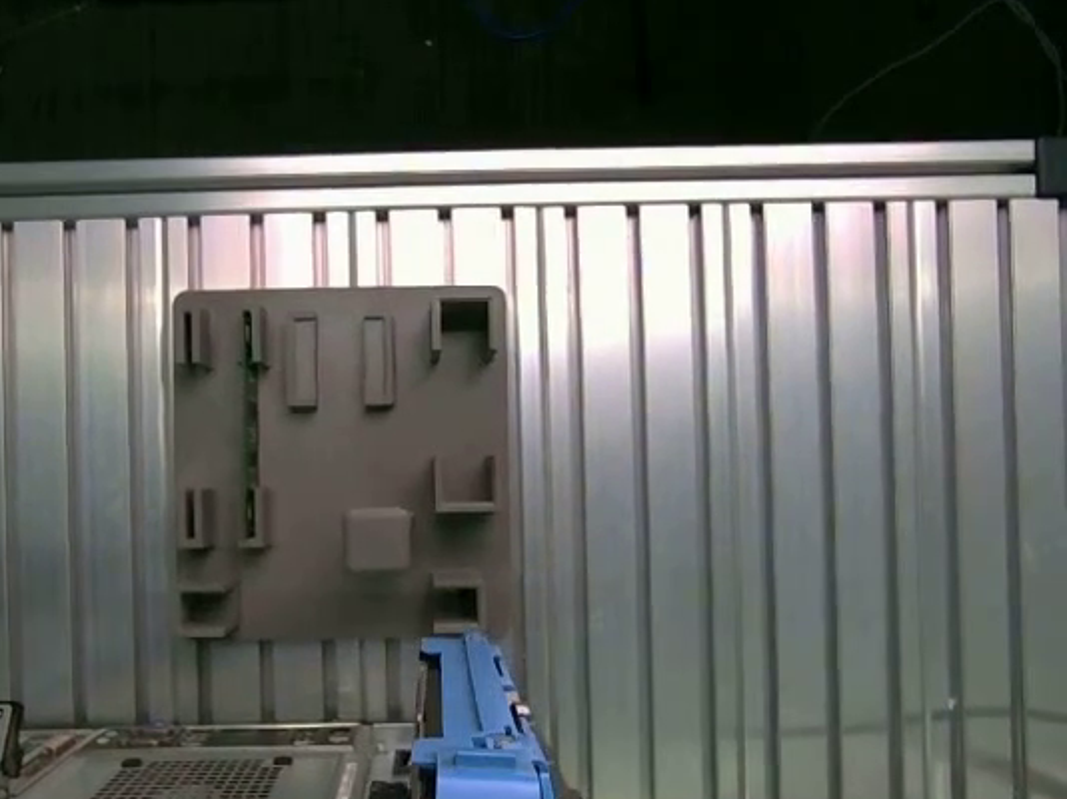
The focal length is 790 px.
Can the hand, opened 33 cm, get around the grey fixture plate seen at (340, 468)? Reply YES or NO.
YES
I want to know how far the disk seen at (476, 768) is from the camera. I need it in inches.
5.2 in.
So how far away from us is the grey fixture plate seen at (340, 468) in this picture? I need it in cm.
It's 48.5 cm away.
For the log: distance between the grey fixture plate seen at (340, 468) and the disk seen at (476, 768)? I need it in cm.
Estimated: 36.3 cm.
